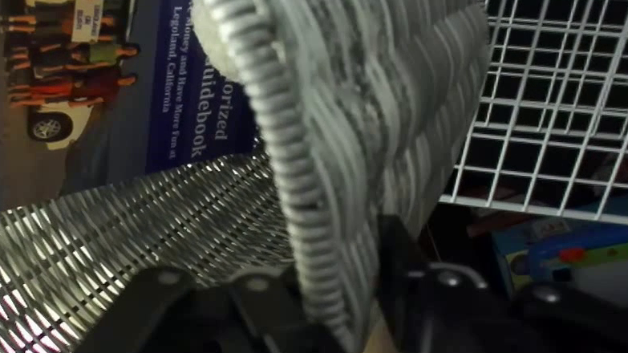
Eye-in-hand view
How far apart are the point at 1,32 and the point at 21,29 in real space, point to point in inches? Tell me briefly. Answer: About 0.3 inches, straight-line.
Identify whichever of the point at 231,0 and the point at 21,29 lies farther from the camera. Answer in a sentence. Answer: The point at 21,29 is the more distant one.
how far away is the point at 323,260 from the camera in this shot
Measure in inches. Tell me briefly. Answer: 4.8 inches or so.
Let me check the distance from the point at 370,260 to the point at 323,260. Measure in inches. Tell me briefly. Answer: Approximately 1.0 inches.
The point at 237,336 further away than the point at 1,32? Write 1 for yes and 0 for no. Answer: 0
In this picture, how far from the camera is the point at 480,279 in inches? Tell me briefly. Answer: Roughly 5.2 inches.
